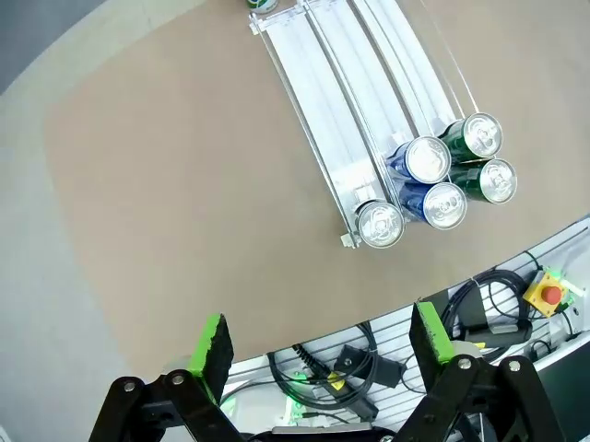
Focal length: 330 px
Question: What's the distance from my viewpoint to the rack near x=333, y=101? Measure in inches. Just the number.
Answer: 18.5

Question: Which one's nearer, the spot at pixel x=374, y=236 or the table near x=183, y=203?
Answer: spot at pixel x=374, y=236

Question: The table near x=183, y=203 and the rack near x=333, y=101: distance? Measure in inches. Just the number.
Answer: 11.1

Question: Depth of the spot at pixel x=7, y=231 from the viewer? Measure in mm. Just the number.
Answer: 1087

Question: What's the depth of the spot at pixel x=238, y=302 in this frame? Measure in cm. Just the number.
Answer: 53.1

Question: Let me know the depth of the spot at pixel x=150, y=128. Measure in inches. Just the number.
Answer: 20.0

